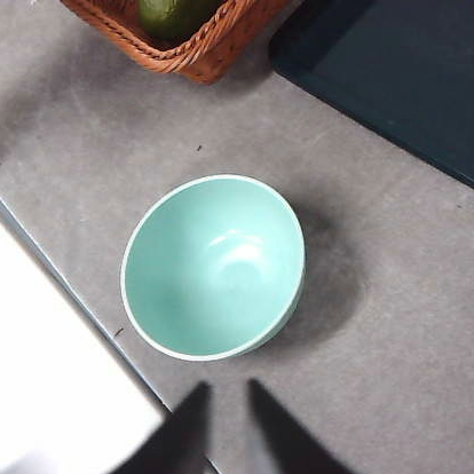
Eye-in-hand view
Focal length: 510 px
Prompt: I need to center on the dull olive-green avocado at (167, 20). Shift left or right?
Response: left

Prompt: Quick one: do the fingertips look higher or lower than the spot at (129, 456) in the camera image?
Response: higher

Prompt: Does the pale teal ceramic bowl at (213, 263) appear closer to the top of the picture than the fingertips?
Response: yes

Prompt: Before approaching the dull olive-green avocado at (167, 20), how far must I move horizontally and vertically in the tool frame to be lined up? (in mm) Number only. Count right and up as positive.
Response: (-49, 113)

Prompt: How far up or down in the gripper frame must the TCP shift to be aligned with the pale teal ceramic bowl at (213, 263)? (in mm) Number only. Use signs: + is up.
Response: -55

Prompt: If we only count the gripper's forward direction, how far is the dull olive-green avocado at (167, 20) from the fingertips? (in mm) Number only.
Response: 377

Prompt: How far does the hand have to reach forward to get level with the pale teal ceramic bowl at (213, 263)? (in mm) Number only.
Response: 243

